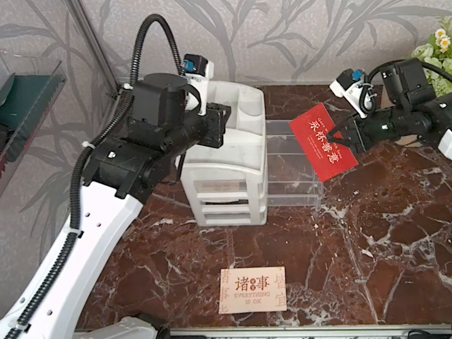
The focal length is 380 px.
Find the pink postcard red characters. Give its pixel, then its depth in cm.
(243, 290), 83.6 cm
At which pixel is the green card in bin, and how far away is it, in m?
(30, 102), 0.694 m
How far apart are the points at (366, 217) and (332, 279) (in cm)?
17.9
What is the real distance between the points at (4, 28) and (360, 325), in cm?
96.8
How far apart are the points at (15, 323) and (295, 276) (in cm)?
58.0
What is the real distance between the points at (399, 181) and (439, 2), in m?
0.506
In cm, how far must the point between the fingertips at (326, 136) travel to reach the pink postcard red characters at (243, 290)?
38.8
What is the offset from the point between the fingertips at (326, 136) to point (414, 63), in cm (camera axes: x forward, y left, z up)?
-15.7, -12.2, 12.7
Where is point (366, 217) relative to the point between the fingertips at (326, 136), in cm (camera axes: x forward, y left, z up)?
17.1, -12.0, -20.7
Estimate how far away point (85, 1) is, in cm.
103.0
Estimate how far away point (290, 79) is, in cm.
127.2
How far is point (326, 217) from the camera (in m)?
0.950
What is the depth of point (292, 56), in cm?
119.7
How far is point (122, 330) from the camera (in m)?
0.585
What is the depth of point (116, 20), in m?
1.085
